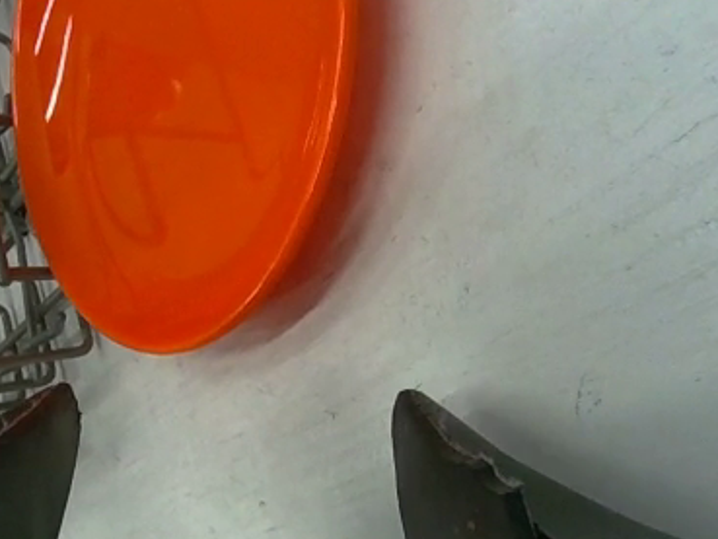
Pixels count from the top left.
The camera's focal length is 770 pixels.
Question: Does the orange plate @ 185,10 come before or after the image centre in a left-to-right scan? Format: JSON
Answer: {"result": "before"}

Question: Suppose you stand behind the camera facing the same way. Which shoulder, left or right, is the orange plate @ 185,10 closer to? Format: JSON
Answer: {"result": "left"}

